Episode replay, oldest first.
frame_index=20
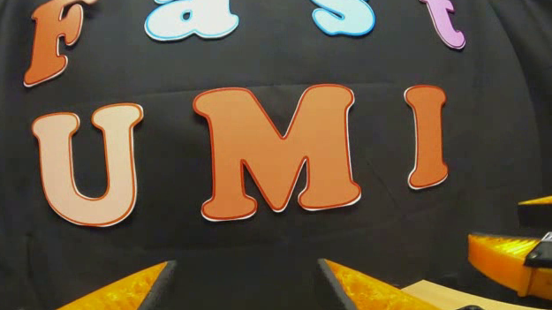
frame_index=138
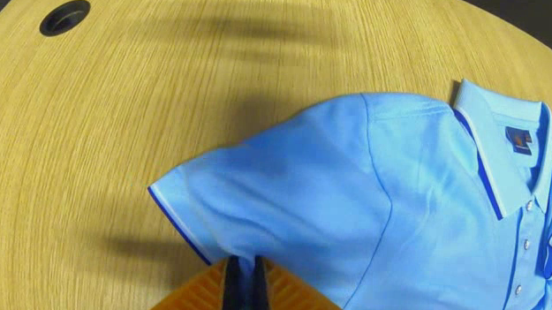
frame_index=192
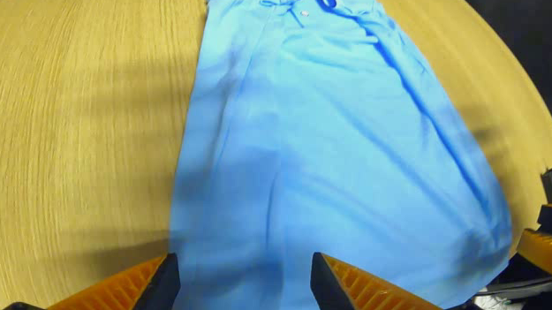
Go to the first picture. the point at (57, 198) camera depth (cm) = 53.7
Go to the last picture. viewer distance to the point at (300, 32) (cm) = 29.3
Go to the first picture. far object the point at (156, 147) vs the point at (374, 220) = point at (374, 220)
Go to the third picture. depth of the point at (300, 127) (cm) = 24.5
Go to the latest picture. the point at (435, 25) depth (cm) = 39.8
